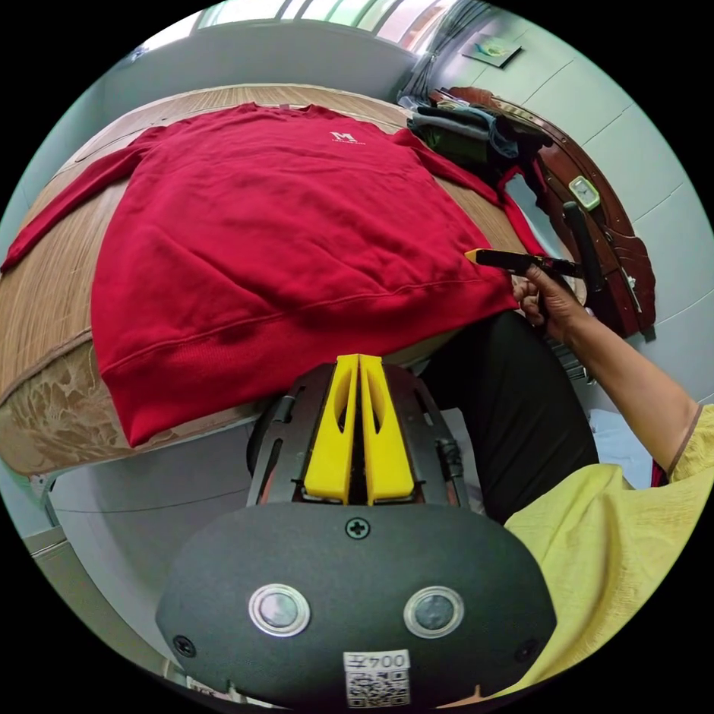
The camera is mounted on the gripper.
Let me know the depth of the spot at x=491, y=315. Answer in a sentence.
That's 28.6 cm.
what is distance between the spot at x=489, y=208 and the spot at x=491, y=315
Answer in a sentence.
I'd say 48.0 cm.
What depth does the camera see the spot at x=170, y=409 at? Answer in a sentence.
Its depth is about 11.8 cm.
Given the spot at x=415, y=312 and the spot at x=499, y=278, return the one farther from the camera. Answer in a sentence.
The farther one is the spot at x=499, y=278.
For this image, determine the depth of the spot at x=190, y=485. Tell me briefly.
44.5 cm, roughly.
